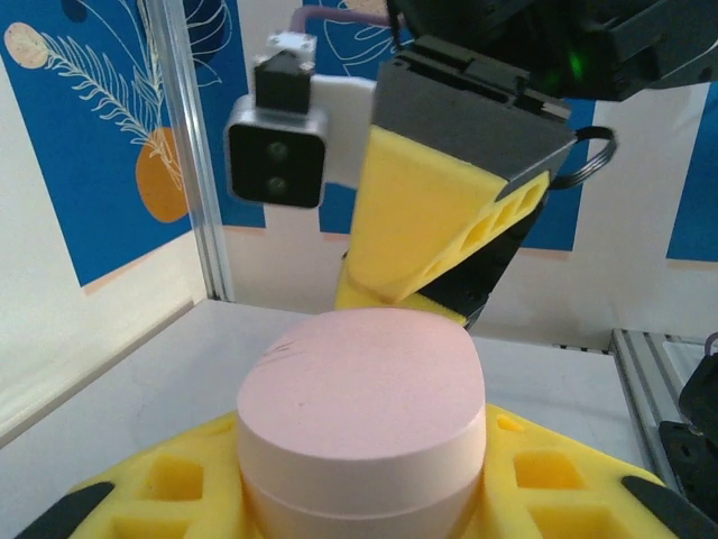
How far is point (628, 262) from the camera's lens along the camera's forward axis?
648mm

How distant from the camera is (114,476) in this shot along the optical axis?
0.212 feet

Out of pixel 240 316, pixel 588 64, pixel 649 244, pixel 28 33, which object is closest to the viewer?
pixel 588 64

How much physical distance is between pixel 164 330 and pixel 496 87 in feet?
2.42

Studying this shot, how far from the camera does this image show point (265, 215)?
823 mm

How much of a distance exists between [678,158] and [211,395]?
27.45 inches

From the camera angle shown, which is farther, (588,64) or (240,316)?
(240,316)

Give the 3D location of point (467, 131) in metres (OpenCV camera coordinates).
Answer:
(0.027, -0.034, 0.110)

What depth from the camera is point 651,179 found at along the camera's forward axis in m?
0.60

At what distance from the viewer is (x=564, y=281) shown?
689 millimetres

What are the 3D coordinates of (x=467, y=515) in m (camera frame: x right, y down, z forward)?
(0.016, 0.037, 0.064)

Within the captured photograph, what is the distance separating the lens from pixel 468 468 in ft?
0.20

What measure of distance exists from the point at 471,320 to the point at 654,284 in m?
0.60

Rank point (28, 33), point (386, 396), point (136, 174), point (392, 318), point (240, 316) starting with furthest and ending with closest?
1. point (240, 316)
2. point (136, 174)
3. point (28, 33)
4. point (392, 318)
5. point (386, 396)

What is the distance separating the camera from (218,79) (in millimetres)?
746

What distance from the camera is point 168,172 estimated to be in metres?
0.77

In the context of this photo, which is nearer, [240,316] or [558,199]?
[558,199]

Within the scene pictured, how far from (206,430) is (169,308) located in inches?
31.15

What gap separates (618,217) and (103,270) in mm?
762

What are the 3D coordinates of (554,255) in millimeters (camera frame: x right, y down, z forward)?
(300, -18, 679)

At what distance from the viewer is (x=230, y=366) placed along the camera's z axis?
2.137 ft

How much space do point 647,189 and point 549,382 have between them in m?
0.30

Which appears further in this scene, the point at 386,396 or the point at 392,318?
the point at 392,318
